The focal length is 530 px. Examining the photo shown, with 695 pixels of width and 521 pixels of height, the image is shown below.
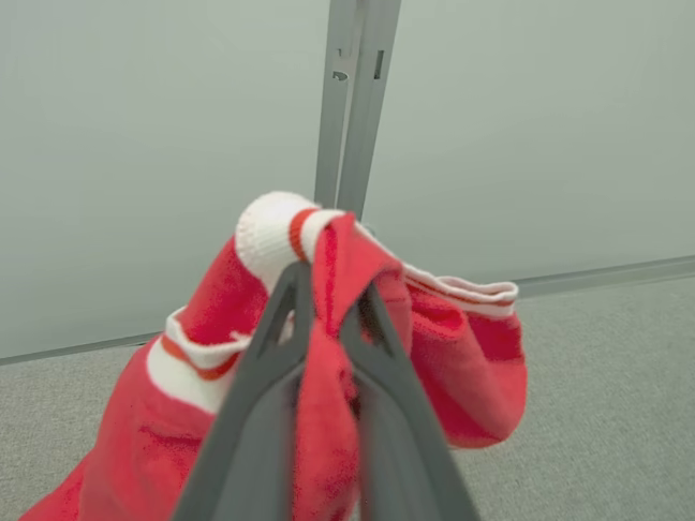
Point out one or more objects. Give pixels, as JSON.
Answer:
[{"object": "garment", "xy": [127, 480]}]

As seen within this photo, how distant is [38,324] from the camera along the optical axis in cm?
70.1

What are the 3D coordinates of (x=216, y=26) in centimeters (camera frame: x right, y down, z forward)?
(-13.5, -24.2, 52.4)

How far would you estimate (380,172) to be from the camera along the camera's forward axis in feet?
2.346

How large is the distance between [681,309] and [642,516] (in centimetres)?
25.8

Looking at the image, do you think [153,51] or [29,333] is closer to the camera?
[153,51]

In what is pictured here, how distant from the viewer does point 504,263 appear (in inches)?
36.59

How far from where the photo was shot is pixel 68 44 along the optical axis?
48.9cm

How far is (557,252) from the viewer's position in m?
0.955

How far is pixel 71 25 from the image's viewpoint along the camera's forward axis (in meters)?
0.479

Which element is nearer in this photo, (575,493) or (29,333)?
(575,493)

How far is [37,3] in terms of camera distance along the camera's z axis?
457 mm

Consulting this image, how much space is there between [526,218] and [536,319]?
400 millimetres

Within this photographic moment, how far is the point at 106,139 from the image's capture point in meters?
0.565

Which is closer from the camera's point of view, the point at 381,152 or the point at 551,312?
the point at 551,312

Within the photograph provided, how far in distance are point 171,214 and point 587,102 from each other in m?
0.589

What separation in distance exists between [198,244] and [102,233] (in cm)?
12.5

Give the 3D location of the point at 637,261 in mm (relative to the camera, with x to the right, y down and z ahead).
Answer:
(564, 0, 1056)
